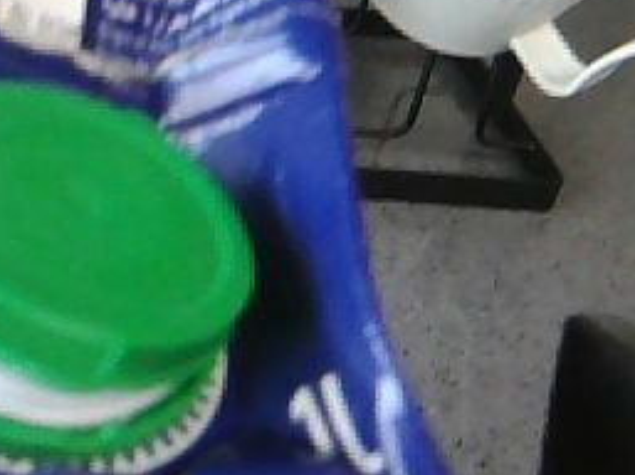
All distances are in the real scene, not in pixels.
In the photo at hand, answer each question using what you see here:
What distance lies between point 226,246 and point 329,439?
0.055 feet

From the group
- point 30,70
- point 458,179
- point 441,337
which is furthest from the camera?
point 458,179

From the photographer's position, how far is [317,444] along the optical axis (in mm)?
97

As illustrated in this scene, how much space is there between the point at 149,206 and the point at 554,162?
0.39 meters

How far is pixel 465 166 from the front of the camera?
0.47m

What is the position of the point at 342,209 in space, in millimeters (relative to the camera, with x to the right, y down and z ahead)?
(2, -2, 105)

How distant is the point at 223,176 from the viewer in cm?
11.1

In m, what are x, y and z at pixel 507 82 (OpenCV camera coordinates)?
(0.075, -0.062, 0.498)

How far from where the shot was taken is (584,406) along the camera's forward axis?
0.10 m

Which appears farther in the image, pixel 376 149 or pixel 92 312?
pixel 376 149

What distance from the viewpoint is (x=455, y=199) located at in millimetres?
458

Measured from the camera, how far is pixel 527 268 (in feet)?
1.44

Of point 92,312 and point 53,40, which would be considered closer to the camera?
point 92,312

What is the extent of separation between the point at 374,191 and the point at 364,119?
5.0 cm

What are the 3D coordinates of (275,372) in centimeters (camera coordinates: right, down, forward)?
(-0.4, 1.1, 10.1)

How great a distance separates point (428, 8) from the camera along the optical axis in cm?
42.0

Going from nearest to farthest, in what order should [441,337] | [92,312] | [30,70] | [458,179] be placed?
[92,312] → [30,70] → [441,337] → [458,179]

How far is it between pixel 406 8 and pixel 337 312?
1.111 feet

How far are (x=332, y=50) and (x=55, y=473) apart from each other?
0.05 metres

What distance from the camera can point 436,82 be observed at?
0.52m

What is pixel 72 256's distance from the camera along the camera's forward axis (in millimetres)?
90

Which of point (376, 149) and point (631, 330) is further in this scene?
point (376, 149)

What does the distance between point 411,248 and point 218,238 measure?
0.34m
